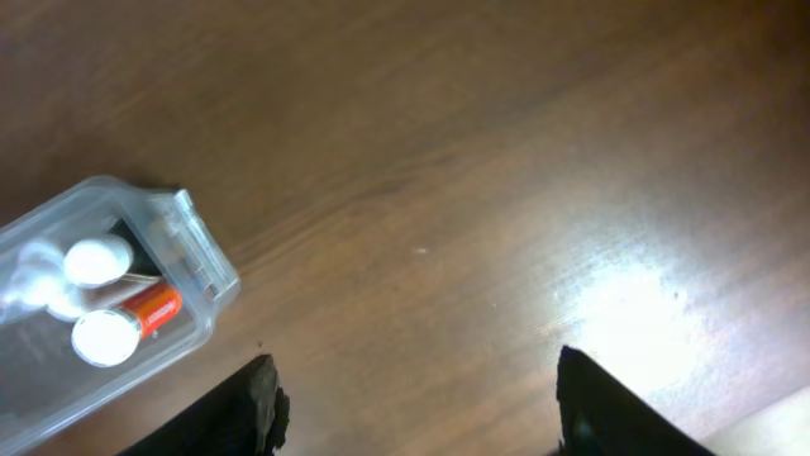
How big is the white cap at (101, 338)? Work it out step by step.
Real size ~ 3.8 cm
Endpoints: (72, 338), (139, 338)
Size in pixels = 139 - 72 = 67 px
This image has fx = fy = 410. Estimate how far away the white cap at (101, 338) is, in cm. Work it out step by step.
Depth = focal length * real size / size in pixels = 410 * 3.8 / 67 = 23.3 cm
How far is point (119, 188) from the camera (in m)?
0.267
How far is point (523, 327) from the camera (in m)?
0.394
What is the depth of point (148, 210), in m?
0.280
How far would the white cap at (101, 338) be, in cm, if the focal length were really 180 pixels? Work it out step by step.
Depth = focal length * real size / size in pixels = 180 * 3.8 / 67 = 10.2 cm
